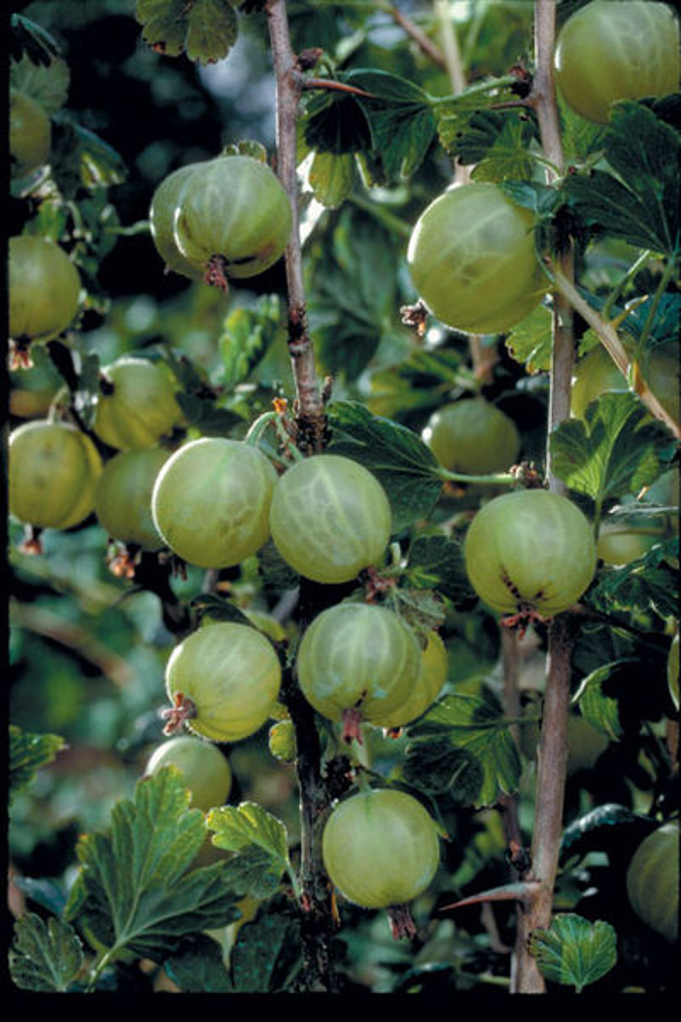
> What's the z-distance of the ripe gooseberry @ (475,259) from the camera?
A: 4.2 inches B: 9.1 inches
B
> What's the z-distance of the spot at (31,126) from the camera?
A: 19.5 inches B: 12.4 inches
B
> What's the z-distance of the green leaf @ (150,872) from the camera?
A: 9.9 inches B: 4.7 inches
A
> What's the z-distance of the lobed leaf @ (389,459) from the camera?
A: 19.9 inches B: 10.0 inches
B
